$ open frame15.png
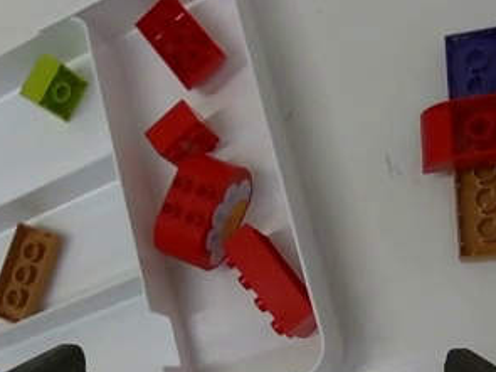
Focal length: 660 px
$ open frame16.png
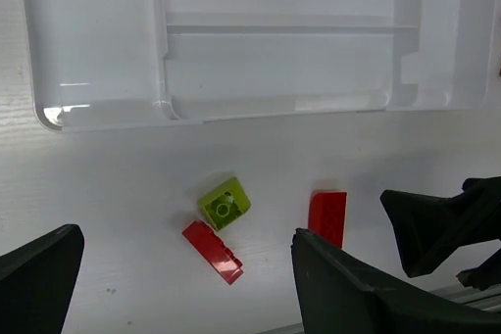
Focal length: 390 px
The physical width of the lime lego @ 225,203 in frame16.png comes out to 4.6 cm.
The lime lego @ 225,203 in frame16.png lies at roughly 37.2 cm from the camera.
